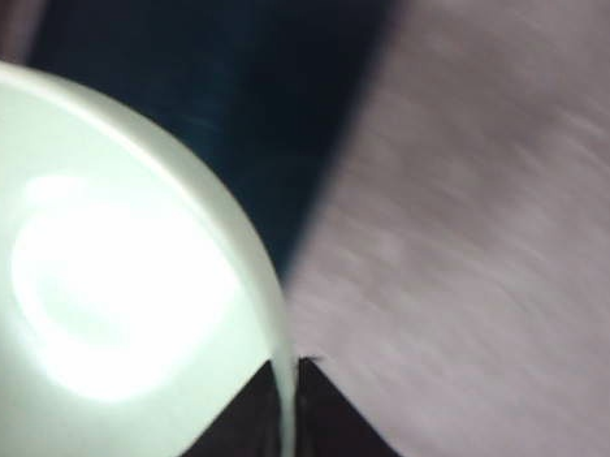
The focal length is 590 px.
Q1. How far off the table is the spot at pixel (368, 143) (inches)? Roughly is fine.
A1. 0 inches

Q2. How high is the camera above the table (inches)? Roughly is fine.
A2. 11 inches

